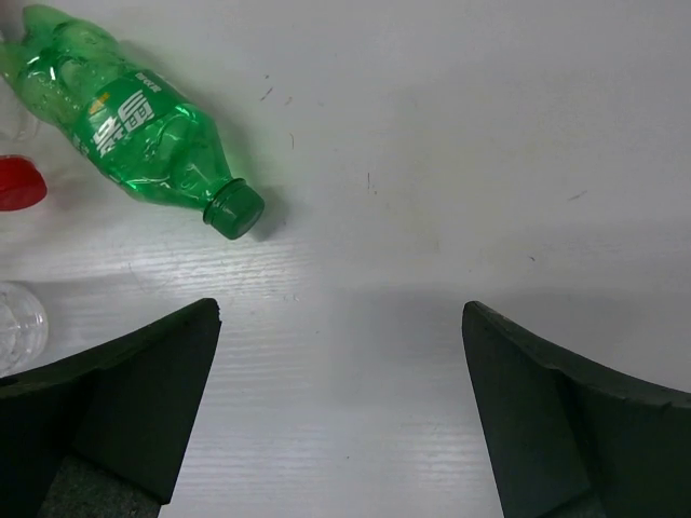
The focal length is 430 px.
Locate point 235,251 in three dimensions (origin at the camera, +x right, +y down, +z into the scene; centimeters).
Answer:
(-7.4, -0.2, 26.1)

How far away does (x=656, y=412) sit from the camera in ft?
0.176

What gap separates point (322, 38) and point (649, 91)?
198 mm

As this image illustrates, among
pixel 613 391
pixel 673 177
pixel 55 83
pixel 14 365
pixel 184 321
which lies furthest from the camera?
pixel 14 365

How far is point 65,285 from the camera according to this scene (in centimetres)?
26.9

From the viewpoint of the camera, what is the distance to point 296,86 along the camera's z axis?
262 mm

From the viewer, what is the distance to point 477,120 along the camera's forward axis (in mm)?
253

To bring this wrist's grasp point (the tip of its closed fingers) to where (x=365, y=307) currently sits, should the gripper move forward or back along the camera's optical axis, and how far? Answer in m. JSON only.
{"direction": "forward", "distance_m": 0.105}

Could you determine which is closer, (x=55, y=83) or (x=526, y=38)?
(x=55, y=83)

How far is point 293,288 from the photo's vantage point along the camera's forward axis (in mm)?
258

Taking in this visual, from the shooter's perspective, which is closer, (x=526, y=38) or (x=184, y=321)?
(x=184, y=321)

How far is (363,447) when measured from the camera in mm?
252

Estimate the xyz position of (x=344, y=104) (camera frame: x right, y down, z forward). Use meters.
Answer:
(-0.006, -0.093, 0.260)

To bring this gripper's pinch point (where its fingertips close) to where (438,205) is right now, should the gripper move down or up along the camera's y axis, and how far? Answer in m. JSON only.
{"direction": "up", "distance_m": 0.049}

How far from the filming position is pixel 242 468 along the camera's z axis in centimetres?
25.6

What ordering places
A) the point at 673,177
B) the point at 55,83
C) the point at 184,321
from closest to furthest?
the point at 184,321, the point at 55,83, the point at 673,177

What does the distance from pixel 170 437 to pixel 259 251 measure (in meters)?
0.156

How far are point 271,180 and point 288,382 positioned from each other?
12.4cm

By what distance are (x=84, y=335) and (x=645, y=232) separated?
347mm

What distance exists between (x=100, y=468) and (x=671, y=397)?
0.105m

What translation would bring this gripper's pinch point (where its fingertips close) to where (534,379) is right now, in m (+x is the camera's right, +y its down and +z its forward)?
(0.044, 0.007, -0.060)

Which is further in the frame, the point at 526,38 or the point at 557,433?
the point at 526,38

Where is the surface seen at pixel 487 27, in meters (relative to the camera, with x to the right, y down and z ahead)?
(0.080, -0.139, 0.255)

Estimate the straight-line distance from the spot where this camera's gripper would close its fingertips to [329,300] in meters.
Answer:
0.108

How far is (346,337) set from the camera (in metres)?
0.255

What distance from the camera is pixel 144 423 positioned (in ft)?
0.324

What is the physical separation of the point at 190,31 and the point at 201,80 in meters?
0.033
